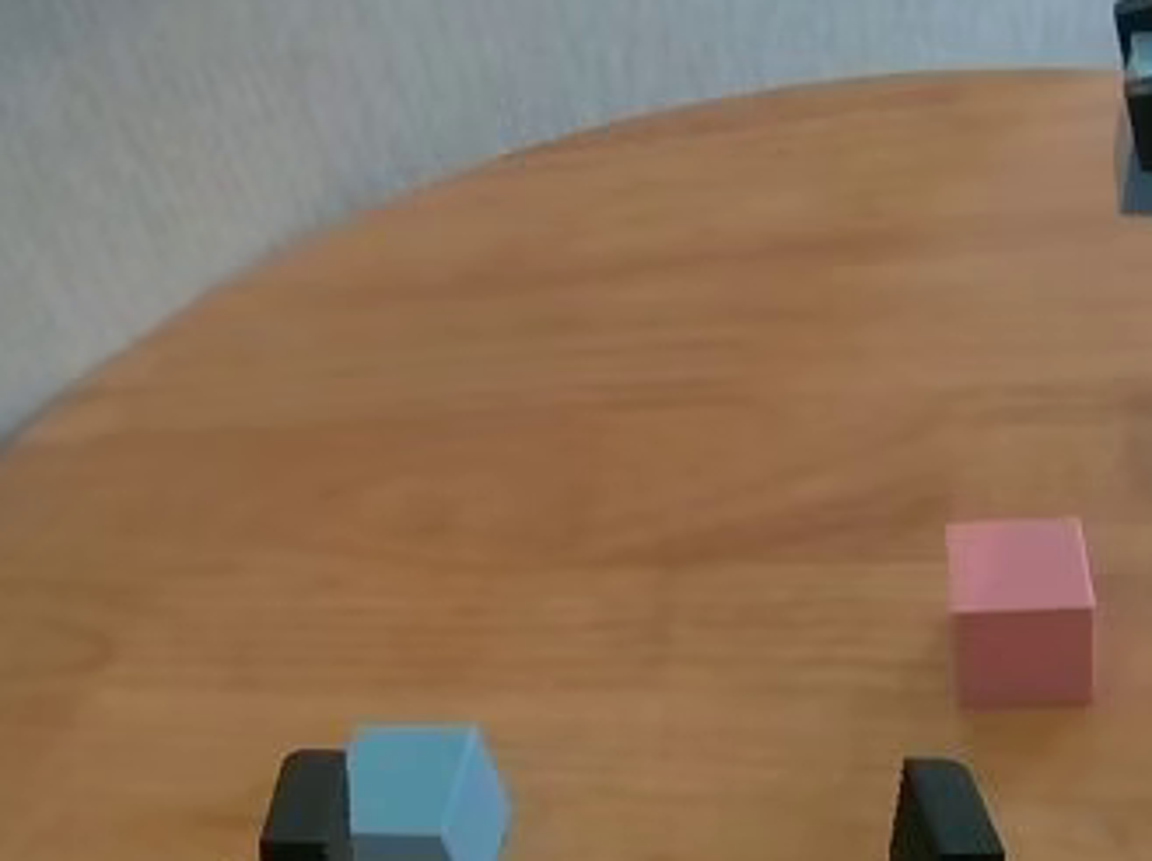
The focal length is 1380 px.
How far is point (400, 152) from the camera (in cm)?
64.7
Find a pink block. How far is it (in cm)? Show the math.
Location: (1024, 610)
Endpoints: (1020, 519), (1020, 705)
Apparent size = 705 − 519 = 186 px
True size ≈ 4.2 cm
Distance from the camera = focal length × true size / apparent size = 1380 × 4.2 / 186 = 31.2 cm
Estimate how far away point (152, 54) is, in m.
0.54
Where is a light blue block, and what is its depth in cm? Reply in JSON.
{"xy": [428, 824], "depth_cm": 29.0}
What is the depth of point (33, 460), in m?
0.51
